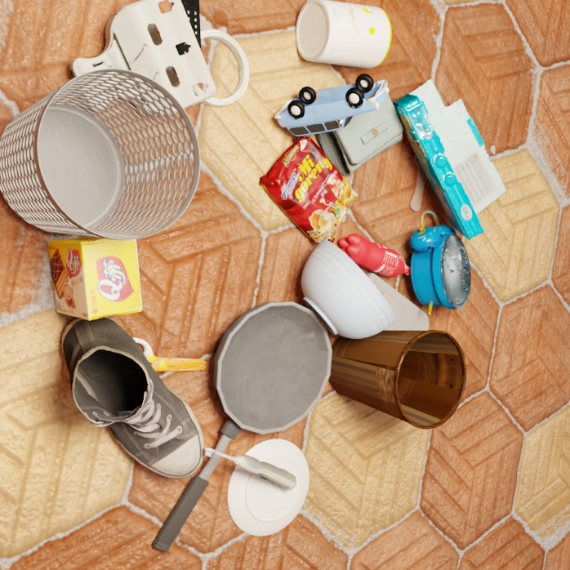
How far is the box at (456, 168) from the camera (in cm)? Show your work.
Opposite edges: (414, 90), (484, 230)
Physical size ~ 24.1 cm
Apparent size = sqrt((484 - 414)**2 + (230 - 90)**2) = 157 px
Focal length ~ 750 px
Depth = focal length * physical size / apparent size = 750 * 24.1 / 157 = 115.1 cm
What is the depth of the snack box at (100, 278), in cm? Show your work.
Opposite edges: (51, 277), (140, 277)
Physical size ~ 9.7 cm
Apparent size = 140 - 51 = 89 px
Depth = focal length * physical size / apparent size = 750 * 9.7 / 89 = 81.7 cm
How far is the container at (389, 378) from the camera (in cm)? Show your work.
Opposite edges: (329, 378), (466, 378)
Physical size ~ 19.3 cm
Apparent size = 466 - 329 = 137 px
Depth = focal length * physical size / apparent size = 750 * 19.3 / 137 = 105.7 cm
